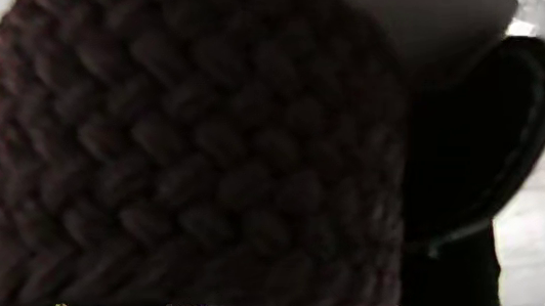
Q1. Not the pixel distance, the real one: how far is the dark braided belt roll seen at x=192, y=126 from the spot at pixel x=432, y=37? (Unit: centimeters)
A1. Approx. 5.1cm.

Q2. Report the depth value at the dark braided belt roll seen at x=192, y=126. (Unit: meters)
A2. Approx. 0.057m.

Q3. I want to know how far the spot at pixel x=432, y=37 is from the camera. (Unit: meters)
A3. Approx. 0.092m.

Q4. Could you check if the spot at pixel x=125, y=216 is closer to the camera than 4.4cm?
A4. Nope.

